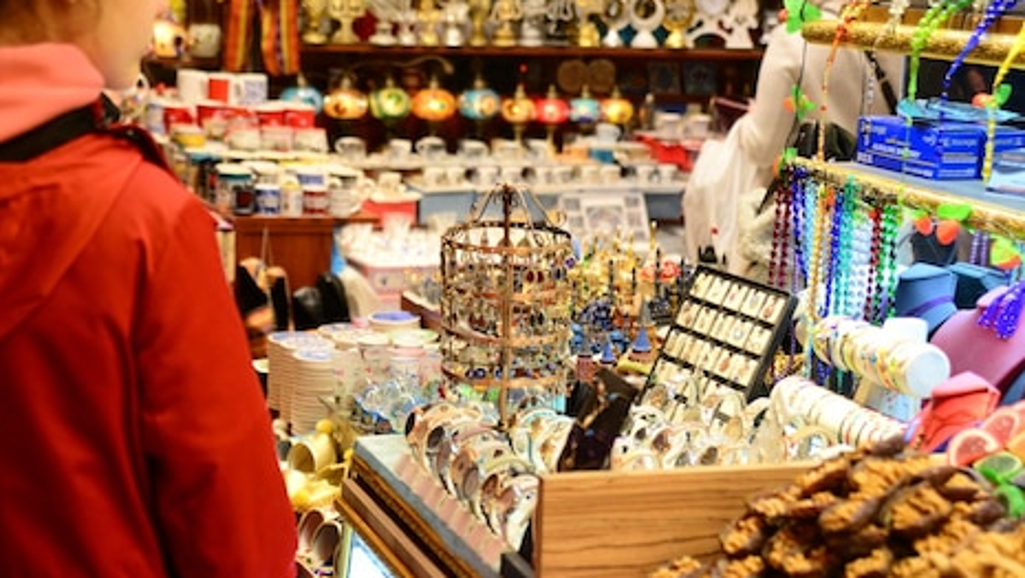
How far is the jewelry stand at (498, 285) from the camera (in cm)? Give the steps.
Edge pixels: (509, 184), (503, 416)
Real size ≈ 34.4 cm
Size in pixels = √((509 - 503)² + (416 - 184)²) = 232 px
Focal length ≈ 1680 px
Distance = focal length × real size / size in pixels = 1680 × 34.4 / 232 = 249.1 cm
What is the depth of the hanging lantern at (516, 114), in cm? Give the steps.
Edge pixels: (520, 82), (518, 139)
Real size ≈ 26.4 cm
Size in pixels = √((520 - 518)² + (139 - 82)²) = 57 px
Distance = focal length × real size / size in pixels = 1680 × 26.4 / 57 = 778.1 cm
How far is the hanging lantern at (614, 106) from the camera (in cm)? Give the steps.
Edge pixels: (602, 100), (628, 124)
Real size ≈ 16.8 cm
Size in pixels = √((628 - 602)² + (124 - 100)²) = 35 px
Distance = focal length × real size / size in pixels = 1680 × 16.8 / 35 = 806.4 cm
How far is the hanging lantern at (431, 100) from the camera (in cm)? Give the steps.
Edge pixels: (418, 90), (449, 120)
Real size ≈ 19.5 cm
Size in pixels = √((449 - 418)² + (120 - 90)²) = 43 px
Distance = focal length × real size / size in pixels = 1680 × 19.5 / 43 = 761.9 cm
